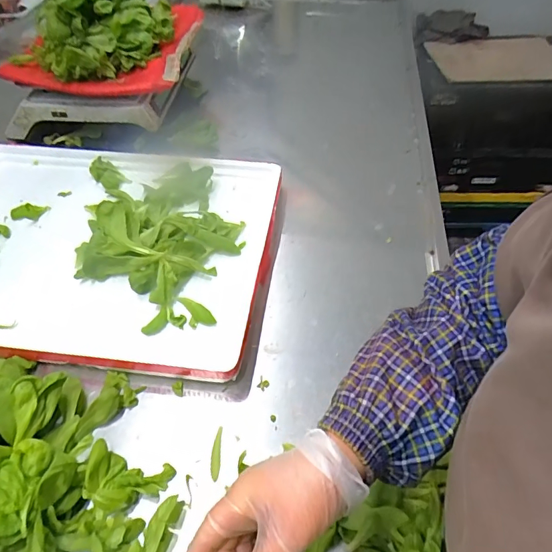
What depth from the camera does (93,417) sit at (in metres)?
0.492

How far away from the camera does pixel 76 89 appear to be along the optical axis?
29.91 inches

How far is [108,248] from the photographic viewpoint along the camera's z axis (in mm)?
584

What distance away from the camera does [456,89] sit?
123.2cm

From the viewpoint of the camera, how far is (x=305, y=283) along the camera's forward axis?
615mm

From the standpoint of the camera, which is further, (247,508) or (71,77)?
(71,77)

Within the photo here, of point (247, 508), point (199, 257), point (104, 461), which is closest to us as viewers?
point (247, 508)

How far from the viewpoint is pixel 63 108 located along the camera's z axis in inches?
31.23

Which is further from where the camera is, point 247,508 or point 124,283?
point 124,283

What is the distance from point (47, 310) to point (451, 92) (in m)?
1.206

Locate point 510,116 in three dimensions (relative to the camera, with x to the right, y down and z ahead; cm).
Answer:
(70.3, -47.9, 124.1)

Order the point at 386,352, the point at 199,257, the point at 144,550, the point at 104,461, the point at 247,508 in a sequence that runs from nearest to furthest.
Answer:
the point at 247,508
the point at 386,352
the point at 144,550
the point at 104,461
the point at 199,257

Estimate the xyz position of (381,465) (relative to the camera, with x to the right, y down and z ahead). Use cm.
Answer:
(7.7, 13.7, 31.7)

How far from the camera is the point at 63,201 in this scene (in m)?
0.714

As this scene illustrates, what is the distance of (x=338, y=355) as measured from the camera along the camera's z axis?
0.544 metres

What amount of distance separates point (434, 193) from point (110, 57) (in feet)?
2.071

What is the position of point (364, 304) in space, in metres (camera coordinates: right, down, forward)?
(0.125, 0.040, 0.603)

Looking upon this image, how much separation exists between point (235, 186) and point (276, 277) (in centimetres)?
19.3

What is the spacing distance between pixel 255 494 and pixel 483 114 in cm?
129.2

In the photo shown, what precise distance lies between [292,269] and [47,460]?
362mm

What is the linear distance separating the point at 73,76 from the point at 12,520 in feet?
2.274

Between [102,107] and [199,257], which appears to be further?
[102,107]

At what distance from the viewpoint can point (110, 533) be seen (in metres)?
0.410
